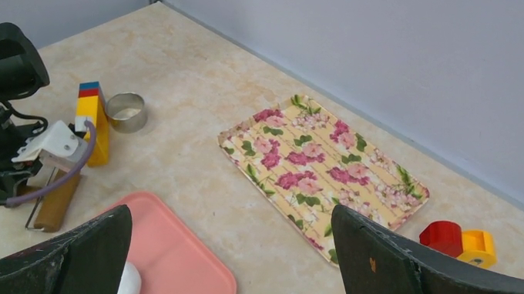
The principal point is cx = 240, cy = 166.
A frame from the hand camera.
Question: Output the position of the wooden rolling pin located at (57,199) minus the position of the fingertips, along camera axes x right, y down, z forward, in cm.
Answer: [-25.5, 2.6, 31.9]

